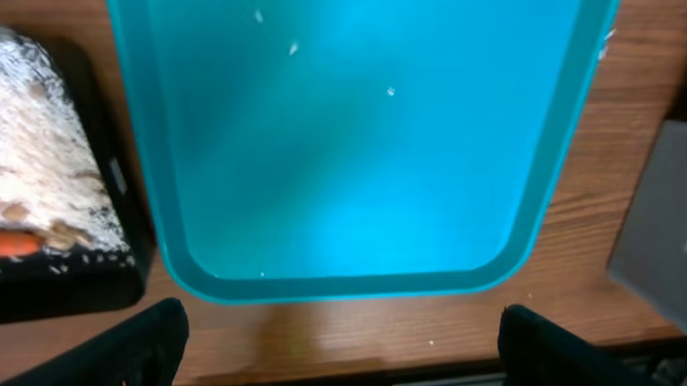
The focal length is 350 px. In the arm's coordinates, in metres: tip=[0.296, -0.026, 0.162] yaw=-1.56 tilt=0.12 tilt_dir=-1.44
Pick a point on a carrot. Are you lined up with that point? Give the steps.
Carrot: pixel (16, 246)
Where the gripper would land: (315, 138)
Error right in the image ~ -0.210 m
Error up in the image ~ -0.067 m
Image right, in the arm's axes = (cos(yaw), sin(yaw)) = (cos(-1.56), sin(-1.56)) = (0.011, -1.000)
Image up, in the arm's axes = (-sin(yaw), cos(yaw)) = (1.000, 0.011)
Move = error right * image right + error up * image up = -0.210 * (0.011, -1.000) + (-0.067) * (1.000, 0.011) = (-0.069, 0.209) m
Goal = tip + move = (0.296, -0.026) + (-0.069, 0.209) = (0.227, 0.183) m
Distance to move = sqrt((-0.069)**2 + 0.209**2) = 0.220 m
Lined up (within 0.02 m)? 0.220 >= 0.02, so no
